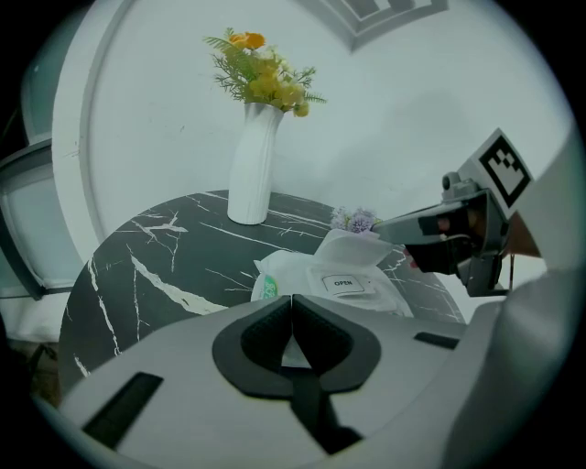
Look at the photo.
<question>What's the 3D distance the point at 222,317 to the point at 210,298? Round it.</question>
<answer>Roughly 8 cm</answer>
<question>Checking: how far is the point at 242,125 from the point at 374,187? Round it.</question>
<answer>Roughly 56 cm</answer>
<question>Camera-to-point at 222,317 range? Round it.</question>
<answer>Roughly 7 cm</answer>
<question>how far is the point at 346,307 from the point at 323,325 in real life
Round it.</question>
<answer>Roughly 2 cm</answer>
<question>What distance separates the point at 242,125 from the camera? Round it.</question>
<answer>Roughly 38 cm</answer>
